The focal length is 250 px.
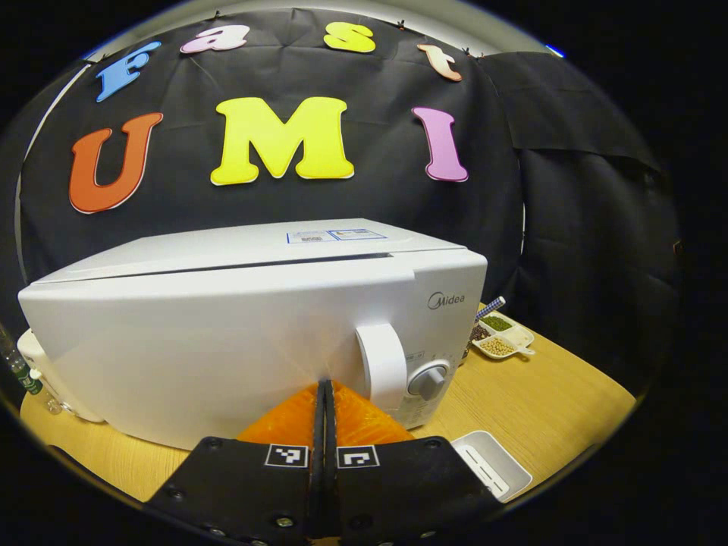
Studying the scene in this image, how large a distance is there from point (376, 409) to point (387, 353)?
1.35 inches

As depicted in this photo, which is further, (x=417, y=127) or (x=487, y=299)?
(x=487, y=299)

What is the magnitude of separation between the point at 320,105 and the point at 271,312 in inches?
25.22

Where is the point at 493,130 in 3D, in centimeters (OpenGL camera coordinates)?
(49.3, 58.1, -64.0)

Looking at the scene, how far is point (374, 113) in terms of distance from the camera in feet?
1.775

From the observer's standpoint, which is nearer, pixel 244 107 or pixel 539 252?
pixel 244 107

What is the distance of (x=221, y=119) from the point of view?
389 mm

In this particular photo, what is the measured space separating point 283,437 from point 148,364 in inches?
3.85

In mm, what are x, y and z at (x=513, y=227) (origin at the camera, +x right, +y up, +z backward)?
(556, 191, -761)

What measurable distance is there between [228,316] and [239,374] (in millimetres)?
45

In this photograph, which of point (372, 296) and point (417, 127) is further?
point (417, 127)

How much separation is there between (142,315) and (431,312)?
0.541ft

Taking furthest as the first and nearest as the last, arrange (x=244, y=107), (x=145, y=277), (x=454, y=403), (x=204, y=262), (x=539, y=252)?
(x=539, y=252) → (x=244, y=107) → (x=454, y=403) → (x=204, y=262) → (x=145, y=277)

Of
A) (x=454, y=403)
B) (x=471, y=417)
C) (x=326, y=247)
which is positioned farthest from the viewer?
(x=454, y=403)

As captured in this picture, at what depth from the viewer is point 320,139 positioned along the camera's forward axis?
505mm

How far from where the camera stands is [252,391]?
120 millimetres

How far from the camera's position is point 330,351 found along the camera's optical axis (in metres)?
0.128

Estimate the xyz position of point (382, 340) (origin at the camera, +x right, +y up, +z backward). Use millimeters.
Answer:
(10, -40, -123)

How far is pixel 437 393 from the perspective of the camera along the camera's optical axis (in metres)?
0.166

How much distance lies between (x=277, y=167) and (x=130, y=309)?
0.505 m

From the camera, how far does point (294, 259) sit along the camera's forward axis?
0.130m

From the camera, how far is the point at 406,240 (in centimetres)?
18.6

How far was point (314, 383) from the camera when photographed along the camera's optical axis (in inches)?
5.20
